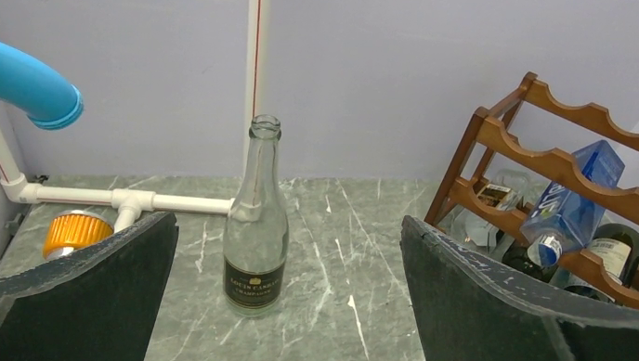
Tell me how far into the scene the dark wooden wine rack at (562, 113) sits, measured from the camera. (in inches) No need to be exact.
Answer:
approximately 27 in
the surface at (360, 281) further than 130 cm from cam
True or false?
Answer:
false
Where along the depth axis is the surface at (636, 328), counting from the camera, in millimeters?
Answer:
approximately 46 mm
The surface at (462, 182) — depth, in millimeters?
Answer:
approximately 620 mm
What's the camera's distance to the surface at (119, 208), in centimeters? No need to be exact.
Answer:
approximately 64 cm
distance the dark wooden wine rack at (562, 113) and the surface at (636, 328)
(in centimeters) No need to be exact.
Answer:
approximately 74 cm
